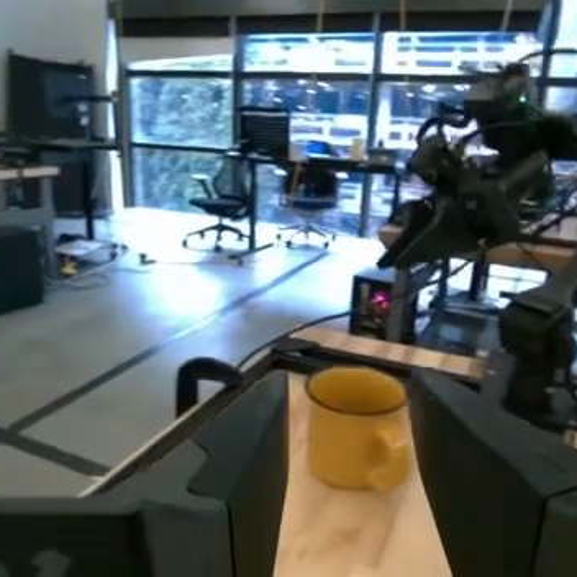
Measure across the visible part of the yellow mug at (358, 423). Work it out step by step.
True size ≈ 13.4 cm
Endpoints: (358, 368), (358, 489)
Apparent size = 489 - 368 = 121 px
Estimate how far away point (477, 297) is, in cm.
358.8
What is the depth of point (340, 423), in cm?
52.7
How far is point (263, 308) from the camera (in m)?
3.544
